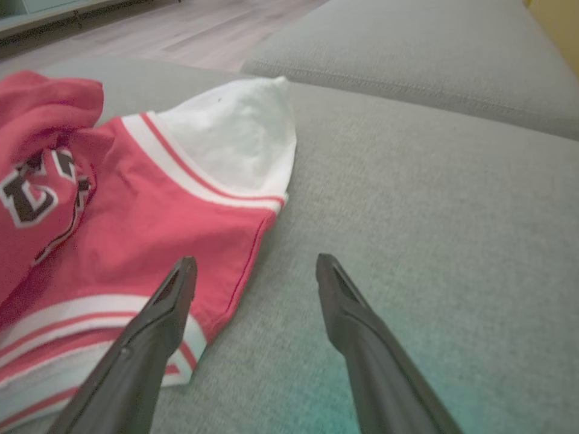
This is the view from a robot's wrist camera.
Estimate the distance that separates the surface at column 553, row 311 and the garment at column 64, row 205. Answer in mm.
225 millimetres
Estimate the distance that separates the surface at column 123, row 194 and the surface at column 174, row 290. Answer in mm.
93 millimetres
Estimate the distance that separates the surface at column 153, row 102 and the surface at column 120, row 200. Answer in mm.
172 millimetres
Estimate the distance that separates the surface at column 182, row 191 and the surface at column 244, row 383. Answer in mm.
98 millimetres
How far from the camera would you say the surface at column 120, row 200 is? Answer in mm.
149 millimetres
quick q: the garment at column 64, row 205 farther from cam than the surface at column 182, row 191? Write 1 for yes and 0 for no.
0
